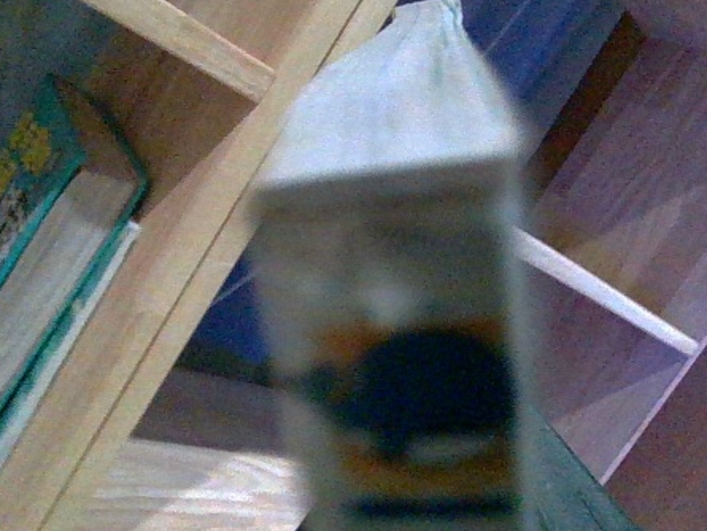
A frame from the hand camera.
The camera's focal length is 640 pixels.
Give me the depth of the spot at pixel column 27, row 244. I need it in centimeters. 32.2 cm
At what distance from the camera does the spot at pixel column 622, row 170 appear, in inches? 31.2 in
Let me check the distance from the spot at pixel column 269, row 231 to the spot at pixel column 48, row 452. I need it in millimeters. 331 mm
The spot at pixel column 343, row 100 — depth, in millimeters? 72 mm
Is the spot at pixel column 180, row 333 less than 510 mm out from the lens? yes
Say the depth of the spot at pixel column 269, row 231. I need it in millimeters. 56 mm
